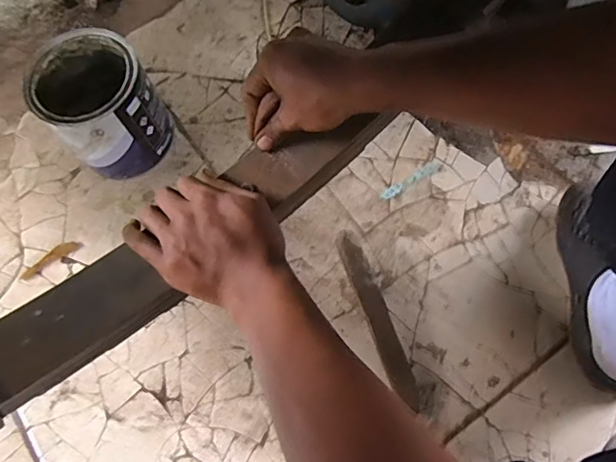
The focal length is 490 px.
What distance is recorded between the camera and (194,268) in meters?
0.399

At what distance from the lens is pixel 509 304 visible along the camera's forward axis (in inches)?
25.05

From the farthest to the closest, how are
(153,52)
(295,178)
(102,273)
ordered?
(153,52)
(295,178)
(102,273)

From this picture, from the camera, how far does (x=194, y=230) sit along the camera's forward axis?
398mm

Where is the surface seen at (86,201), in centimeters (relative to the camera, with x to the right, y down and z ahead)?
(-32.7, -4.3, 72.0)

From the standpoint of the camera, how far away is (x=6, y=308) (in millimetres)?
669

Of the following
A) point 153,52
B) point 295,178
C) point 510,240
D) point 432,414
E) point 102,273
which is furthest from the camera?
point 153,52

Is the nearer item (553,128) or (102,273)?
(553,128)

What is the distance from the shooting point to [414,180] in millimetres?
720

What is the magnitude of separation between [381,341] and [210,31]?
56.6cm

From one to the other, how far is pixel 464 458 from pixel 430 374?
0.332 feet

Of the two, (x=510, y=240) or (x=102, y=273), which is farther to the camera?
(x=510, y=240)

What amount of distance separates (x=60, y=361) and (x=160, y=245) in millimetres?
114

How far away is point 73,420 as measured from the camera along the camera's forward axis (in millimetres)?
627

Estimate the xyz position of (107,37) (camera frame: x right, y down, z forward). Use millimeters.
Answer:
(-262, -252, 638)

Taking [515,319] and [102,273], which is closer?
[102,273]

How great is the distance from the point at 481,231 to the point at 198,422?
456 millimetres

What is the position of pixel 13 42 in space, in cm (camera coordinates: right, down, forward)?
(-49.6, -31.7, 82.4)

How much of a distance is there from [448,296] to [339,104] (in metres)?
0.368

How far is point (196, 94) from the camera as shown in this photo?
77.7cm

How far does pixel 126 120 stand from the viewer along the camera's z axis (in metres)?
0.629

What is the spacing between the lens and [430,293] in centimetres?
65.6

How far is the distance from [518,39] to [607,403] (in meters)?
0.481
